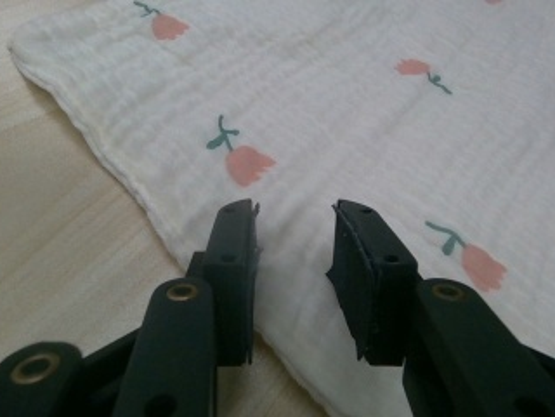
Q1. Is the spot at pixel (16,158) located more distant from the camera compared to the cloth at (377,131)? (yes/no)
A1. no

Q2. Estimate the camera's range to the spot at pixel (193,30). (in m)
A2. roughly 0.16 m

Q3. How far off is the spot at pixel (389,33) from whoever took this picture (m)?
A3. roughly 0.19 m

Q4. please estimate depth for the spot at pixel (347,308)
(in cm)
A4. roughly 8 cm

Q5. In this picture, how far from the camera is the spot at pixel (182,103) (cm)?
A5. roughly 14 cm

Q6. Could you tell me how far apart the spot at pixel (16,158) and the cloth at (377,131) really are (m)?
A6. roughly 0.13 m

